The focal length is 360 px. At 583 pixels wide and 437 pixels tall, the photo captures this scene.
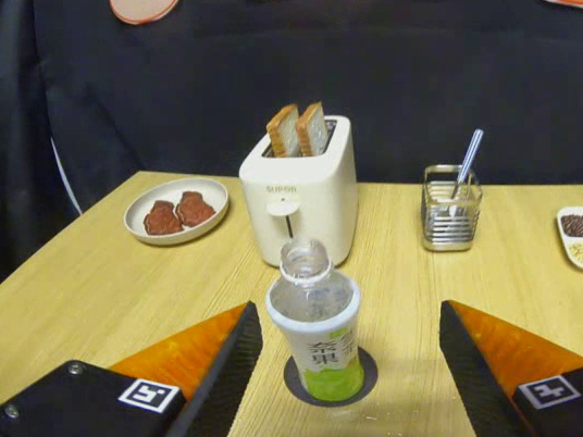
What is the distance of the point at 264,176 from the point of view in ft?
1.26

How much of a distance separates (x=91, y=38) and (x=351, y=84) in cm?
71.4

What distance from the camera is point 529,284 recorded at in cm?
35.5

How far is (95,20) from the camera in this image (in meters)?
0.68

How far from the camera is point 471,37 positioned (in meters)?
0.42

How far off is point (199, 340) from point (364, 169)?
57.3 centimetres

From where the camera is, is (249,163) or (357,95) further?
(357,95)

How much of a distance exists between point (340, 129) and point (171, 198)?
1.245ft

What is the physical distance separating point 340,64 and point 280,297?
49.4 cm

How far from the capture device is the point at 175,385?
0.303 feet

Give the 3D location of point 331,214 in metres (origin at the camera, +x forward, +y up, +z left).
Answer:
(0.396, 0.004, -0.044)

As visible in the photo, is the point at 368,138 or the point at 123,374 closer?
the point at 123,374

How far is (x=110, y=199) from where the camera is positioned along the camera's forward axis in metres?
0.76

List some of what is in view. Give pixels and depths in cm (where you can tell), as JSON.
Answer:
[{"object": "clear plastic bottle", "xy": [314, 320]}, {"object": "dark round coaster", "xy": [369, 381], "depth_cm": 29.1}, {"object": "wooden table", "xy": [135, 292], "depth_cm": 44.9}, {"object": "straw", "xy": [471, 154], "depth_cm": 42.6}, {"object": "white toaster", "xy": [301, 199], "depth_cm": 38.1}]

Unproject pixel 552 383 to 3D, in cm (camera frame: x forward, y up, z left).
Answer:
(6.6, -5.5, -6.4)

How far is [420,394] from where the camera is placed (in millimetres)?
265

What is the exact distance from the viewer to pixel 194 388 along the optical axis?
9.2 centimetres

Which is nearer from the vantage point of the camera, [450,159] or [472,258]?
[472,258]
